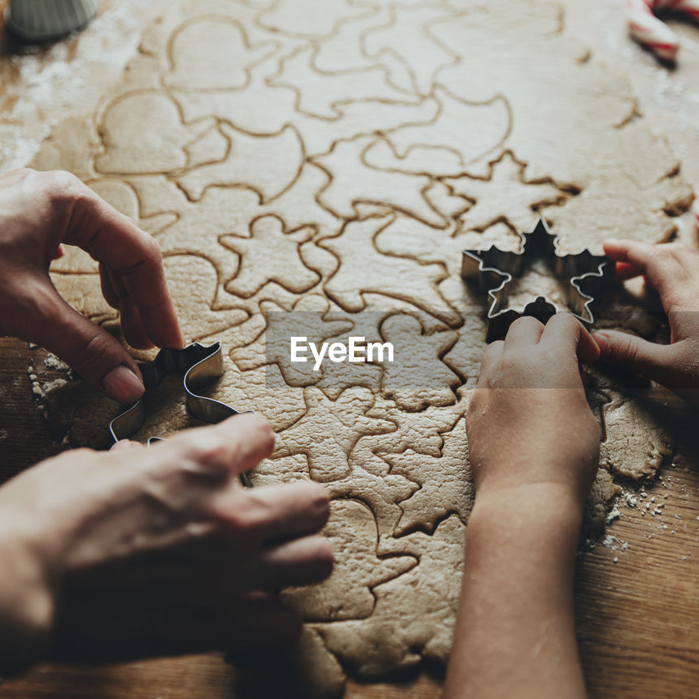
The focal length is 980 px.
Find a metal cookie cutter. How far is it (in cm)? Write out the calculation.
Position in the image: (194, 380)
Edge pixels: (92, 445), (221, 361)
Apparent size = sqrt((221 - 92)^2 + (445 - 361)^2) = 154 px
Actual size: about 6.5 cm
Depth = focal length * actual size / apparent size = 980 * 6.5 / 154 = 41.4 cm
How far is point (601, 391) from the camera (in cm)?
42.1
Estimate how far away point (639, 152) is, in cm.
51.7
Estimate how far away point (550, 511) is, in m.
0.35
